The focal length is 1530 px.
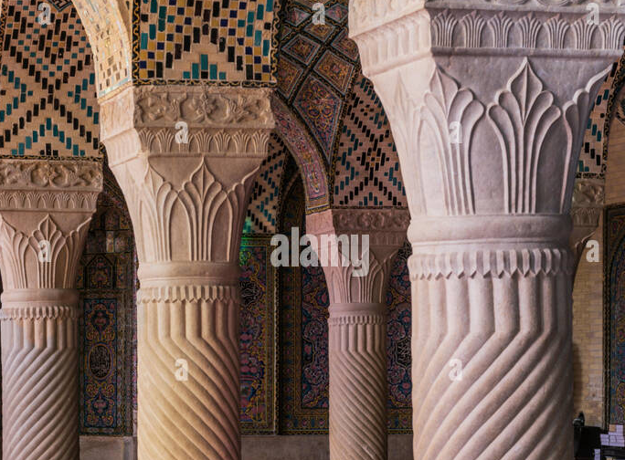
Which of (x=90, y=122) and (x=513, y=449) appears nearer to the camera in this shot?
(x=513, y=449)

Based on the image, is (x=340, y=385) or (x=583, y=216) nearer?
(x=583, y=216)

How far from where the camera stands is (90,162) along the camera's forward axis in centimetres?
905

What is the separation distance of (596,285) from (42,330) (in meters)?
7.84

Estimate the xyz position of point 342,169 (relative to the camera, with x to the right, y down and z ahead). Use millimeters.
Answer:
(248, -506, 12782)

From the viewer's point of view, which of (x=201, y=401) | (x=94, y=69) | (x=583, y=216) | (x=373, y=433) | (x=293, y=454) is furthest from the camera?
(x=293, y=454)

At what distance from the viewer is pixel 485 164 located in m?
4.13

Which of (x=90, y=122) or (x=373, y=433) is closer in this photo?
(x=90, y=122)

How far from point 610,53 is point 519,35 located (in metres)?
0.27

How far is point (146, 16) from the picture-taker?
6992mm

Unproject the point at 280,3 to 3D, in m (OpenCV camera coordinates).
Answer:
(-0.14, -1.04, 7.05)

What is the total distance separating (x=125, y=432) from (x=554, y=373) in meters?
12.0

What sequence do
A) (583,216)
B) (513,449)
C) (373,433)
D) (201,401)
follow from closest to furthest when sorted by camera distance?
1. (513,449)
2. (201,401)
3. (583,216)
4. (373,433)

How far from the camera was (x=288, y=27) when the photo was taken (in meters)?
11.9

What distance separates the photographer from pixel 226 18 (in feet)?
23.0

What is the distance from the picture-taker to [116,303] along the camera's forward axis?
15.9 metres

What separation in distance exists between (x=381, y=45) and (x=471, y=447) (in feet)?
3.89

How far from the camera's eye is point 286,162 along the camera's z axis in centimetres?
1558

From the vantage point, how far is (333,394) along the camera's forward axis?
12.6m

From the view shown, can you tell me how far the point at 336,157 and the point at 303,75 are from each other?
759 mm

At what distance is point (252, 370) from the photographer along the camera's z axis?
15691 millimetres

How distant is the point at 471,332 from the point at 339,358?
8.54 meters

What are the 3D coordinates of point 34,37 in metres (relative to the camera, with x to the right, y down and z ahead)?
(-1.63, -1.13, 9.04)
